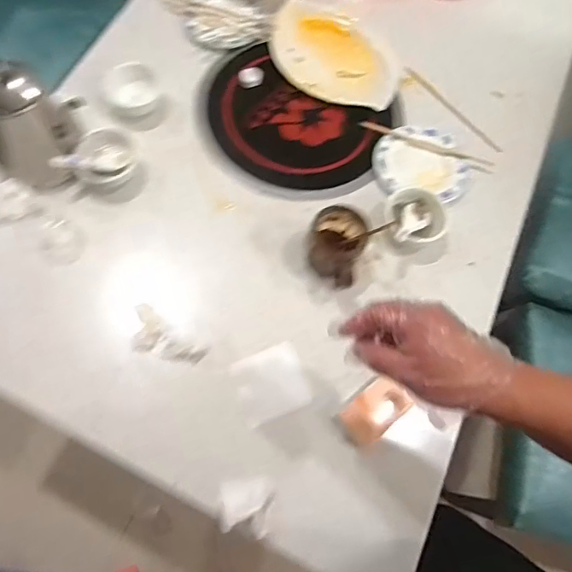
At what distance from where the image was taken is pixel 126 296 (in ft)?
2.31

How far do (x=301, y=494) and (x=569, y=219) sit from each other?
970mm

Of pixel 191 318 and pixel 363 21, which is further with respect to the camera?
pixel 363 21

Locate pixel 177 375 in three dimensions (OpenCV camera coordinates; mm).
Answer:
(-151, 122, 680)

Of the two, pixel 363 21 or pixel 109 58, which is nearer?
pixel 109 58

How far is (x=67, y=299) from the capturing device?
685 millimetres

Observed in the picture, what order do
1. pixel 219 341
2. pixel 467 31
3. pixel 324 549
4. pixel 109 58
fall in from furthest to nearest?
pixel 467 31, pixel 109 58, pixel 219 341, pixel 324 549

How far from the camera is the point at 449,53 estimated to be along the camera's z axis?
936 millimetres

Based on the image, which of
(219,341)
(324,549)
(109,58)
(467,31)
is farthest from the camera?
(467,31)

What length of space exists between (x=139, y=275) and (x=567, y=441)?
1.803 ft

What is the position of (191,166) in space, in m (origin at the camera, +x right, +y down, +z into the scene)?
(-0.157, -0.197, 0.801)

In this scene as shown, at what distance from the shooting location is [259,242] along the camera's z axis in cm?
76.3

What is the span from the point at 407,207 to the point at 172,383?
0.44 meters

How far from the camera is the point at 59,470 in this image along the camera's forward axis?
127.9 centimetres

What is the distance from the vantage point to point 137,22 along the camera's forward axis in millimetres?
820

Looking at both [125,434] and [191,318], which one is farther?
[191,318]

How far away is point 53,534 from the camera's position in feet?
4.62

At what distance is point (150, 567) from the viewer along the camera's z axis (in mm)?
1251

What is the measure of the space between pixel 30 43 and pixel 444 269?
115.0 cm

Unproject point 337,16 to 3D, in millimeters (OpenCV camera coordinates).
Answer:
(97, -515, 937)

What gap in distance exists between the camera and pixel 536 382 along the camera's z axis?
0.42 metres

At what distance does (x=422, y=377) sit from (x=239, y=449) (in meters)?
0.33

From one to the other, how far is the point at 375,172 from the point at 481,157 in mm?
196
